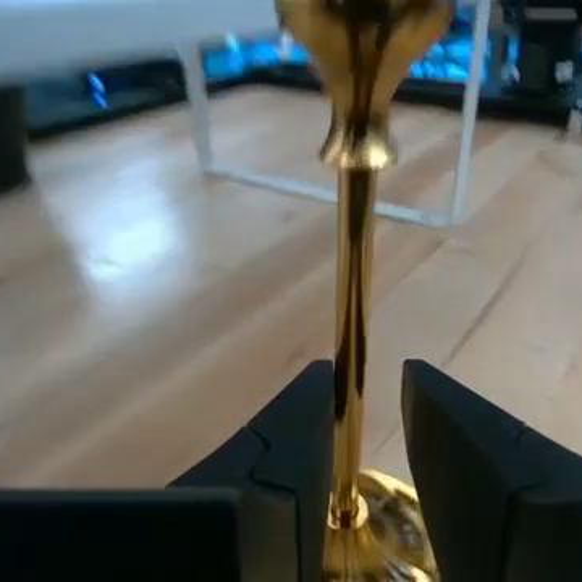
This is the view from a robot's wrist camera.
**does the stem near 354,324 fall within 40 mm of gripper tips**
Yes

